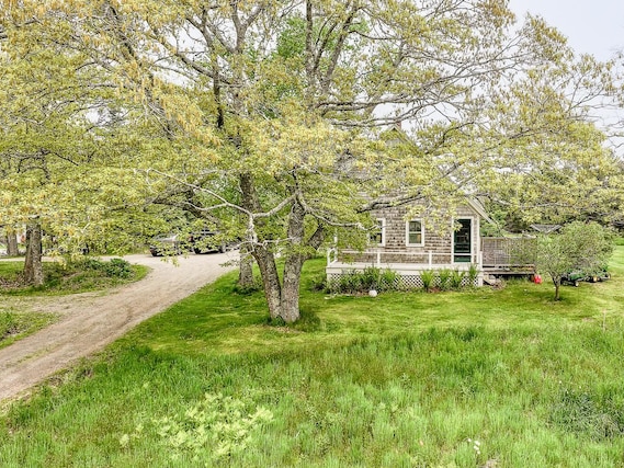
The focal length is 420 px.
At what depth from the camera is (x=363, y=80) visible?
10404 mm

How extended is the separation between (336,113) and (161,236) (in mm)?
5441

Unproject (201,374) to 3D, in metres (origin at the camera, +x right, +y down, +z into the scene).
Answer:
(-2.05, 2.60, 7.76)

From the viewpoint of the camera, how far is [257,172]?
914 centimetres

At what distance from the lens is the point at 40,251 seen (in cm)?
1821

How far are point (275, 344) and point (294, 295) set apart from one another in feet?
6.40

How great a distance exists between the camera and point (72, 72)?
758 cm

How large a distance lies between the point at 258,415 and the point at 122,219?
4.71 metres

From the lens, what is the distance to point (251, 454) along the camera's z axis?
4941mm

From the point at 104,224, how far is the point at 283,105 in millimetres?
4333

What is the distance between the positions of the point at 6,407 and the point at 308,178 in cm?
676

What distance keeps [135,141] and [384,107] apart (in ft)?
20.4

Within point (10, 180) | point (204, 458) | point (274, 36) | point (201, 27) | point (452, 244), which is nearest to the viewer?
point (204, 458)

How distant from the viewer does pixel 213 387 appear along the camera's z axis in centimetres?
719

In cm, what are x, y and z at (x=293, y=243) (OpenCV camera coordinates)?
(-46, 25, 1044)

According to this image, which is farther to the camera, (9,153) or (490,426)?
(9,153)

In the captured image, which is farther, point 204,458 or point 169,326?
point 169,326

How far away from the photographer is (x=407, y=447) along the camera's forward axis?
5.10 meters

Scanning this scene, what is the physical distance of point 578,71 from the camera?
7.86 metres

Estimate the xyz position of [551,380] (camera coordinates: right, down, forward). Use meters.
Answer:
(4.06, 2.50, 7.02)

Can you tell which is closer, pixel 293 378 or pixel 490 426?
pixel 490 426

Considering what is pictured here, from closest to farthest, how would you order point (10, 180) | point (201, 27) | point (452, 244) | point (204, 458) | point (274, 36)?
point (204, 458)
point (10, 180)
point (201, 27)
point (274, 36)
point (452, 244)

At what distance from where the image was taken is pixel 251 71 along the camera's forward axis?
30.1ft
